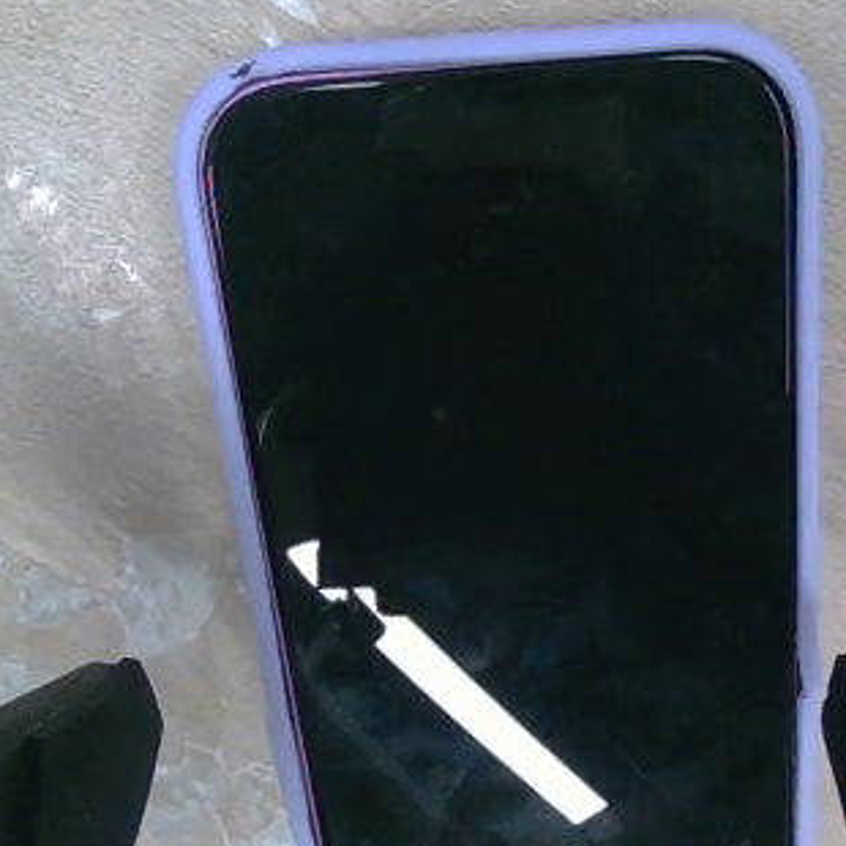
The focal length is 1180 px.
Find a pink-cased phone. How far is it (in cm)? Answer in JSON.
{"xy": [648, 36], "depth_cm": 14.0}
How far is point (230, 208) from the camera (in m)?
0.138
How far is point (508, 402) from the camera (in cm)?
14.9
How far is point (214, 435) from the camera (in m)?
0.160
